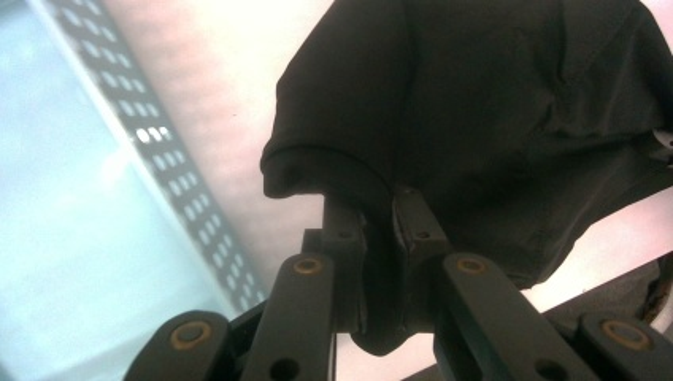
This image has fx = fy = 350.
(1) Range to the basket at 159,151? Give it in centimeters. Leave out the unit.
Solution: 17.9
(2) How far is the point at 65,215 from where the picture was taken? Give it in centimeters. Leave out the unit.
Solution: 22.8
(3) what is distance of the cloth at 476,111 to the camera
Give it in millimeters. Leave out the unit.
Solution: 190
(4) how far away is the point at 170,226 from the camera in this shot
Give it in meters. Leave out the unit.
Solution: 0.237
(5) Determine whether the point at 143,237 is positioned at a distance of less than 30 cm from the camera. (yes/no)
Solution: yes
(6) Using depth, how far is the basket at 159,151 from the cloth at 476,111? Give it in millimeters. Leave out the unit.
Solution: 172
